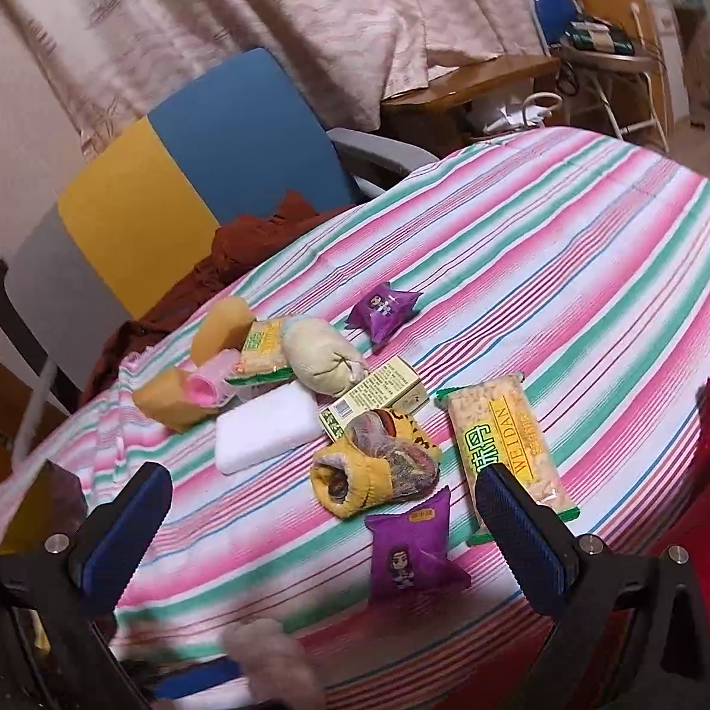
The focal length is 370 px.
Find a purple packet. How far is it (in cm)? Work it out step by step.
Position in the image: (385, 309)
Edge pixels: (368, 293), (400, 325)
Span in pixels = sqrt((400 - 368)^2 + (325 - 293)^2) = 45 px
True span ≈ 3.9 cm
Depth = focal length * true span / span in pixels = 370 * 3.9 / 45 = 32.1 cm
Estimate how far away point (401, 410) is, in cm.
24.2
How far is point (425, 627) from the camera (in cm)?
15.4
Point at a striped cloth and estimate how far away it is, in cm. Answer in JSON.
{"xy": [569, 258], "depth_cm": 26.1}
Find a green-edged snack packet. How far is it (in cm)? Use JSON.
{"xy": [494, 422], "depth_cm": 19.5}
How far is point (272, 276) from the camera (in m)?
0.467
